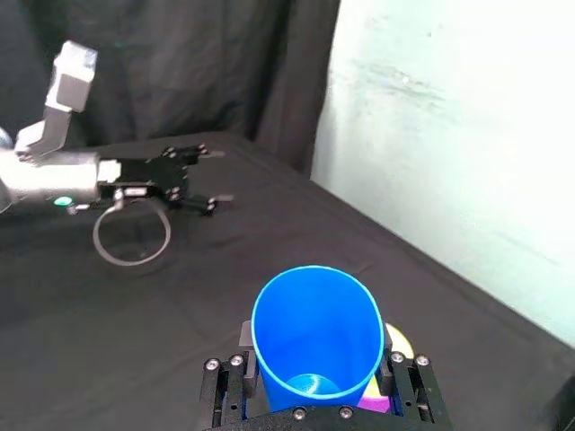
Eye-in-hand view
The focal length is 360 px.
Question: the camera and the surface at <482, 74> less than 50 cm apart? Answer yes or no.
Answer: No

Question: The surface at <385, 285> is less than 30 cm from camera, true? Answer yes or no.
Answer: No

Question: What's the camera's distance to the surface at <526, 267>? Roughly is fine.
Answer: 67 cm

